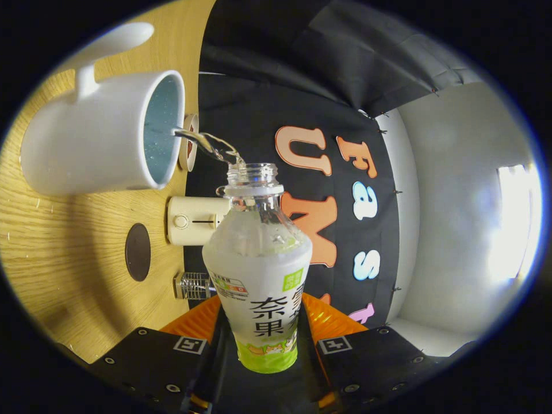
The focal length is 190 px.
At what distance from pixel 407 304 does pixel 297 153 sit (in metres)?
2.691

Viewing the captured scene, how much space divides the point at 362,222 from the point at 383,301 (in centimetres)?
72.1

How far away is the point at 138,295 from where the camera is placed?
0.161 meters

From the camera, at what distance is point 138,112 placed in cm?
3.8

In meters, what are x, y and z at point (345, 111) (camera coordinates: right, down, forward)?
(0.501, -0.776, 1.104)

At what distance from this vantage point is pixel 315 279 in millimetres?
752

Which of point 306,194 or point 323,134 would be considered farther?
point 323,134

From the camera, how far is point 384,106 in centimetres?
113.5

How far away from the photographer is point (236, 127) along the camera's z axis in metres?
0.734

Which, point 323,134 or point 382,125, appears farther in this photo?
point 382,125

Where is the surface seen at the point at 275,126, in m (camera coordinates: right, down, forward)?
(0.004, -0.437, 0.814)

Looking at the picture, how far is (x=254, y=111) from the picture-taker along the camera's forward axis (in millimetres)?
782

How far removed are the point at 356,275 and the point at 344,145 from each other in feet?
2.699

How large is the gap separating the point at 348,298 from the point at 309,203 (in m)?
0.622

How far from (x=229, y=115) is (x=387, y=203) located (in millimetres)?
1116

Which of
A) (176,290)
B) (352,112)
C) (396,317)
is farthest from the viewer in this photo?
(396,317)

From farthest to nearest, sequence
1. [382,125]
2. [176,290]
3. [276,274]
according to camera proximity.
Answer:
[382,125], [176,290], [276,274]

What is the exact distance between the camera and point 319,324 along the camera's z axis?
3.39 inches

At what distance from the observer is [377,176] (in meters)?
1.109

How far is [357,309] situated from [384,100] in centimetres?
169.8

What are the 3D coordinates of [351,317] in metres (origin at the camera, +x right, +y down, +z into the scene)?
(0.445, 0.714, 0.842)

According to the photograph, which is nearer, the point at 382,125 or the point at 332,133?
the point at 332,133

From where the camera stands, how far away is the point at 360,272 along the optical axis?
0.893 meters
